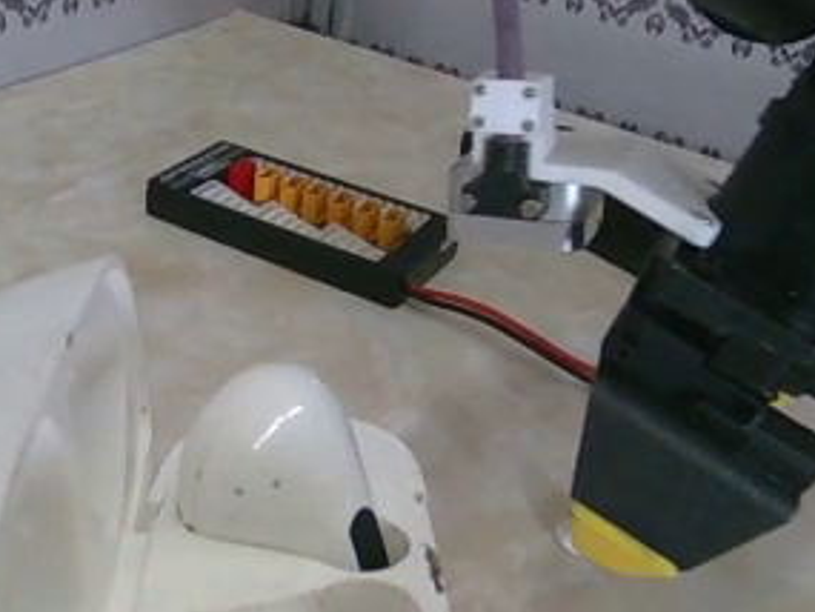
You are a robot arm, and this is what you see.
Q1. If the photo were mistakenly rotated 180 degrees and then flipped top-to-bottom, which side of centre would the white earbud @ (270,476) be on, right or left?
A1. right

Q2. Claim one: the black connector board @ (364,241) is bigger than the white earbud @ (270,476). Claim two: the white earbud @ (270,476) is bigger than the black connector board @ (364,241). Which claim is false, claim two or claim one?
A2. claim two

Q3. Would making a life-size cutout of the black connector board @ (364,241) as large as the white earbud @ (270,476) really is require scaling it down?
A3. yes

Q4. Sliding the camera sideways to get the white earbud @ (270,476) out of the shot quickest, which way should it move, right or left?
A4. right

